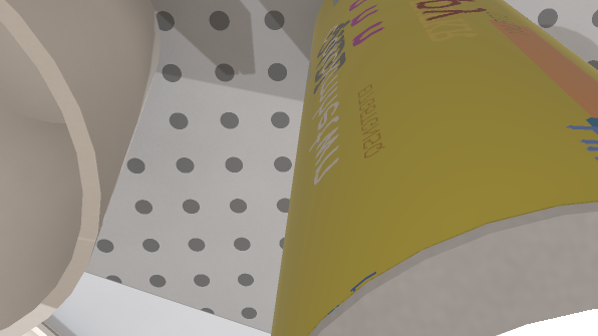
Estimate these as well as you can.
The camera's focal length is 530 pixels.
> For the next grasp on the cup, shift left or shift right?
left
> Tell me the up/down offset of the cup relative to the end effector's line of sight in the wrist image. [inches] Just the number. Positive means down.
-0.9
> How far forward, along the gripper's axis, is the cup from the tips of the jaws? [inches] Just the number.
2.0
